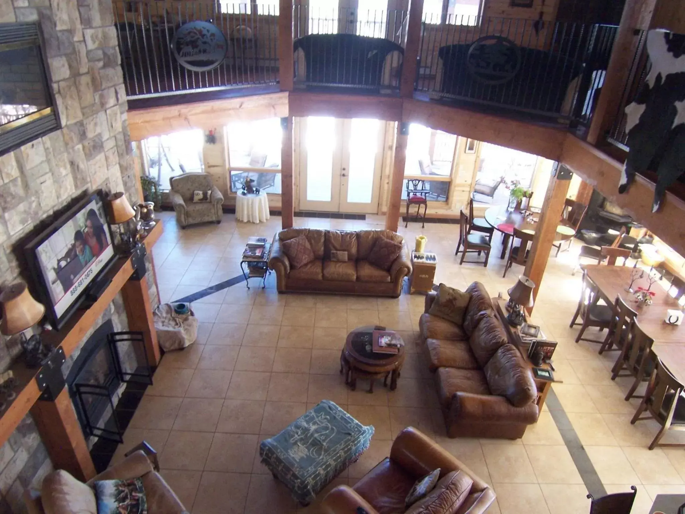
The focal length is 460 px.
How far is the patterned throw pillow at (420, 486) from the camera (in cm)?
366.2
